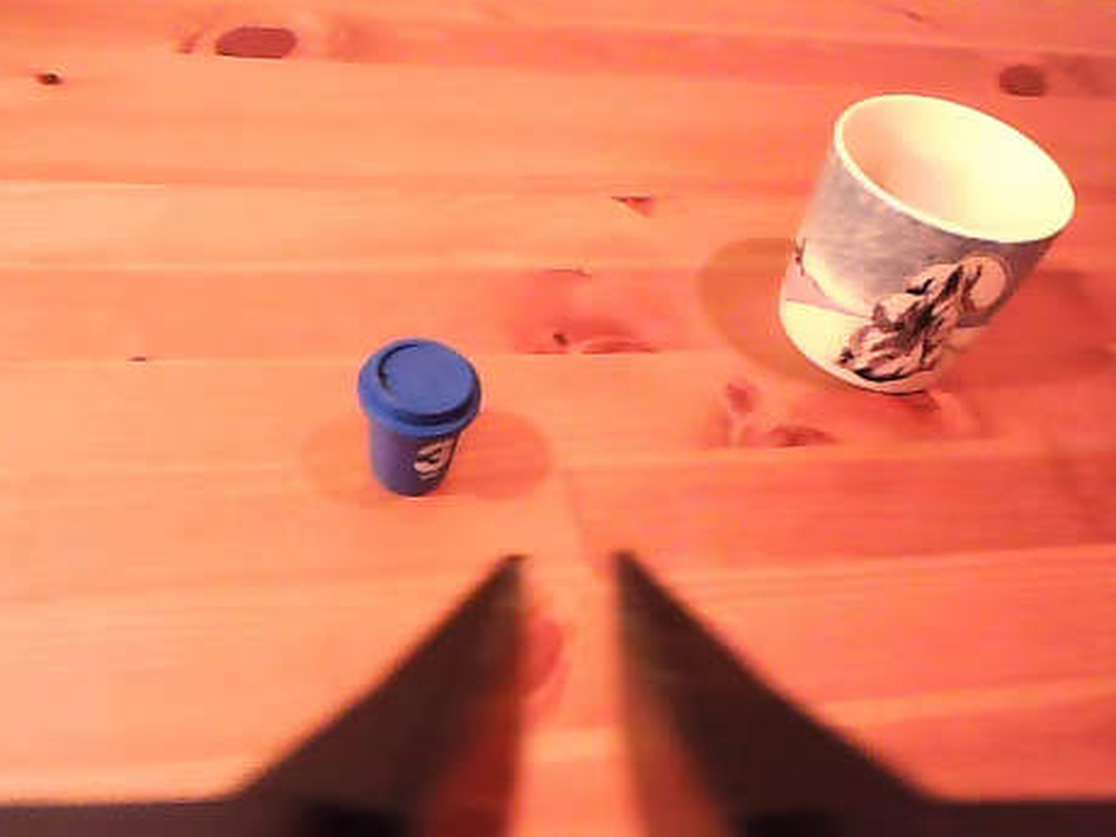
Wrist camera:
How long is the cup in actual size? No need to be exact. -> roughly 11 cm
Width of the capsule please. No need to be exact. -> roughly 3 cm
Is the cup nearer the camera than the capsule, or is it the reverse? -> the capsule
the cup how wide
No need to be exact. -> roughly 7 cm
